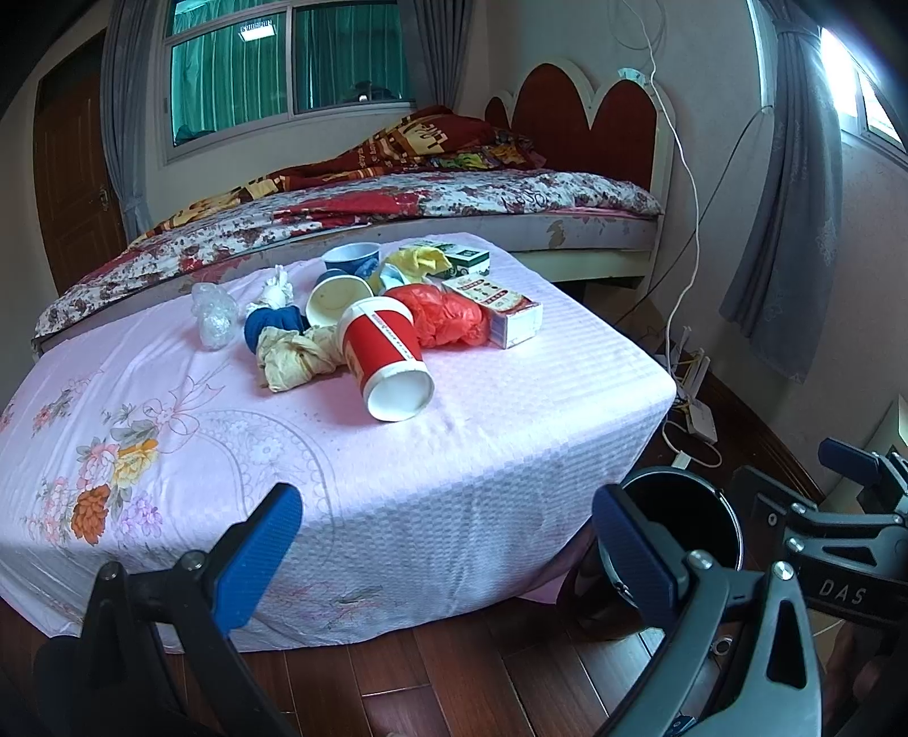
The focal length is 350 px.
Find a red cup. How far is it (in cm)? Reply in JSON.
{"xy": [386, 358], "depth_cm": 23.3}
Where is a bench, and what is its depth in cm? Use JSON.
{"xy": [511, 431], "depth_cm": 24.8}
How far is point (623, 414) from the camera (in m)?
0.264
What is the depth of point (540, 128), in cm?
124.7
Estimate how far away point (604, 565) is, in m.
0.339
